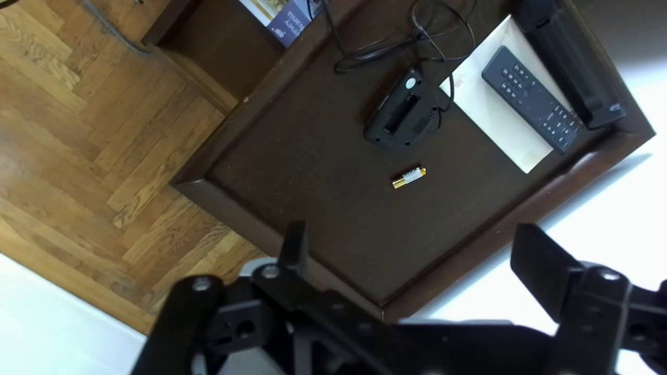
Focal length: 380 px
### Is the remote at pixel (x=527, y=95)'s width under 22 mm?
no

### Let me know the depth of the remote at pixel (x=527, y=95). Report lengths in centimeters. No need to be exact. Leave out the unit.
47

